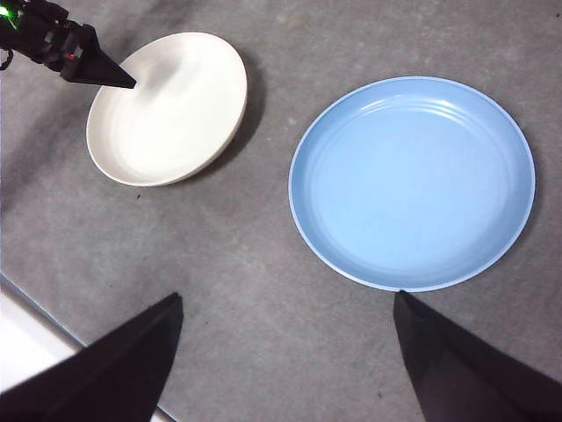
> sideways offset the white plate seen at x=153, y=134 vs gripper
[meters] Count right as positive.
-0.157
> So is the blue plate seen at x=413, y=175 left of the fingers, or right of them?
right
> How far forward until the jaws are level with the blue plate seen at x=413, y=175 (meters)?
0.240
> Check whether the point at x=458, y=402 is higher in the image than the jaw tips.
no
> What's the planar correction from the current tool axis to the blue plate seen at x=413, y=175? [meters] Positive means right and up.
(0.112, -0.028)
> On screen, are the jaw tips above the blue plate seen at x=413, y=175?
no
